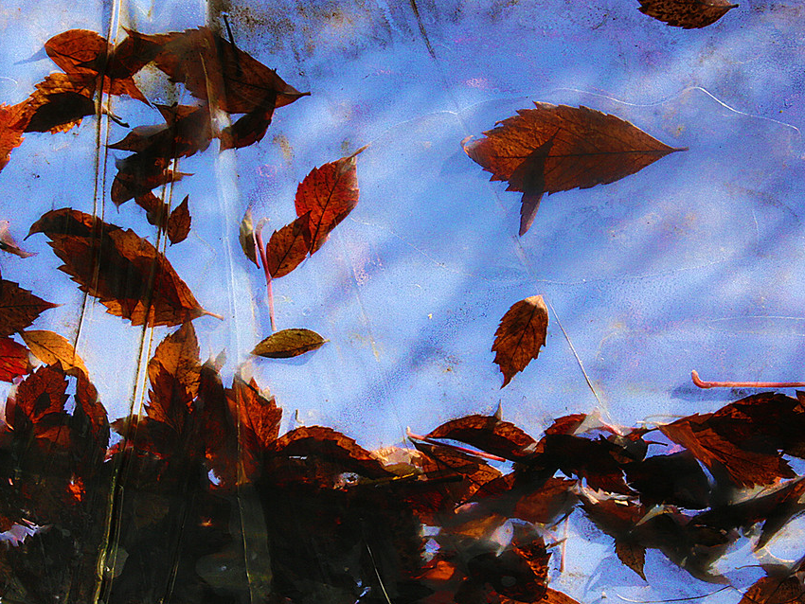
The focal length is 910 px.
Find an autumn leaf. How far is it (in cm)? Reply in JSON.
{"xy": [563, 150], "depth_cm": 30.6}
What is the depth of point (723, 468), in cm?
33.5
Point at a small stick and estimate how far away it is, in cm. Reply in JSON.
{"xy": [758, 384], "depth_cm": 32.1}
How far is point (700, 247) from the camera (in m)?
0.310
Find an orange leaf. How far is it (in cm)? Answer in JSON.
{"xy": [118, 269], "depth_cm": 34.1}
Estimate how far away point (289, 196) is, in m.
0.329
